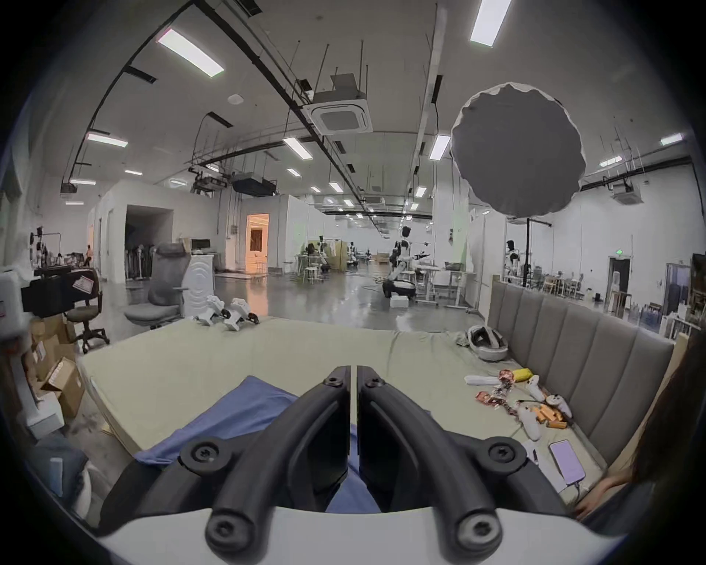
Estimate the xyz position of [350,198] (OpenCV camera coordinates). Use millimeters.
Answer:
(-127, -3525, 8281)

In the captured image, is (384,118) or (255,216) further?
(255,216)

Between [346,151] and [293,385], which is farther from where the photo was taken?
[346,151]

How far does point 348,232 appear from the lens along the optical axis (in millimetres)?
8260

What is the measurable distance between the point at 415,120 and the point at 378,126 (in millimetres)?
1255

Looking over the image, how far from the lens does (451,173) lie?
5.58 m

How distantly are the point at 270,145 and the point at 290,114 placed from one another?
1474 millimetres

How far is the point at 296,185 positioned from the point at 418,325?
7.41 meters

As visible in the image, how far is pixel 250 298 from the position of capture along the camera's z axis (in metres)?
4.00

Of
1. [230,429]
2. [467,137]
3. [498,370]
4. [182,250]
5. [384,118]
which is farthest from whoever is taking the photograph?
[384,118]

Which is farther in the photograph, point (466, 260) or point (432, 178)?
point (432, 178)

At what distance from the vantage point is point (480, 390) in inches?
24.02

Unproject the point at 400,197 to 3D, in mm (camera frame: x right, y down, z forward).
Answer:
(1910, -3466, 7932)

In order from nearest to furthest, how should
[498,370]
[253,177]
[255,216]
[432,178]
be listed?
[498,370] < [253,177] < [432,178] < [255,216]

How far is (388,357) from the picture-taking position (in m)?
0.91

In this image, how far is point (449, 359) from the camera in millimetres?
869

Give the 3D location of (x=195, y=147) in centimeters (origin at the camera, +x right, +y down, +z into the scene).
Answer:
(-590.0, -504.4, 521.5)

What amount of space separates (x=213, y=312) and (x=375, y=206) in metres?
8.07

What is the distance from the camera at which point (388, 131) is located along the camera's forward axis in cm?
577.6

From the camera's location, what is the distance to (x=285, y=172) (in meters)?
7.39

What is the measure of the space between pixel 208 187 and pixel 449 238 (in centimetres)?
863.1

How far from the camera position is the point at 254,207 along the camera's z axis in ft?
23.81

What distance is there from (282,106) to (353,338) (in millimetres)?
6545
